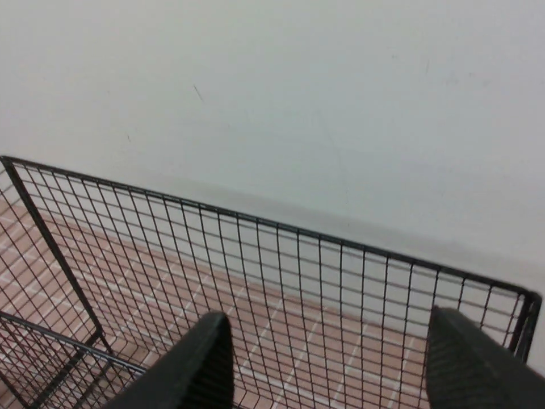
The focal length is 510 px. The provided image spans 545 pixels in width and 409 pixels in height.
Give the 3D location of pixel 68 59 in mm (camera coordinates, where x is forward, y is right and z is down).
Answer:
(510, -192, -137)

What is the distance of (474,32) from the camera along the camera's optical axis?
30.7cm

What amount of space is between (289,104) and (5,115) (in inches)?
15.57

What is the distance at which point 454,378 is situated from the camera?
3.72 inches

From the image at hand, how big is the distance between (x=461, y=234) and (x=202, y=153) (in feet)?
0.827

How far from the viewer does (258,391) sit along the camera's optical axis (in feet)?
1.586

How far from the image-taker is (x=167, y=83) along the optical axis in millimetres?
465

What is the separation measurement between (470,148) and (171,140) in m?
0.287

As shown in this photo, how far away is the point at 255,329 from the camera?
20.19 inches

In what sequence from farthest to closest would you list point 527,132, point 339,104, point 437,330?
point 339,104
point 527,132
point 437,330

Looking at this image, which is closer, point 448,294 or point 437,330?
point 437,330

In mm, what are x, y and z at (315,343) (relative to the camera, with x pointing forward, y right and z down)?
(517, 44, 141)

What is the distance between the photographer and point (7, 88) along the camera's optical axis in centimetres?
59.4

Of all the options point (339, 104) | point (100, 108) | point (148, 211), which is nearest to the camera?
point (339, 104)

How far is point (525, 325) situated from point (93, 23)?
0.411 m

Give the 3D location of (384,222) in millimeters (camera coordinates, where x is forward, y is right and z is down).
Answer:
(447, 99, 16)

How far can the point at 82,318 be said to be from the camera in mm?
591

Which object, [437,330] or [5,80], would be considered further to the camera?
[5,80]

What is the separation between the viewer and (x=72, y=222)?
71.7cm

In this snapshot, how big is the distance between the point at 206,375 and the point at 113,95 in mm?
459

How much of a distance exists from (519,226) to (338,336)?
0.220 meters

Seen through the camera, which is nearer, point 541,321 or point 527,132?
point 527,132

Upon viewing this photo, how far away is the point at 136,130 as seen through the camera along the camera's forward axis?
20.94 inches
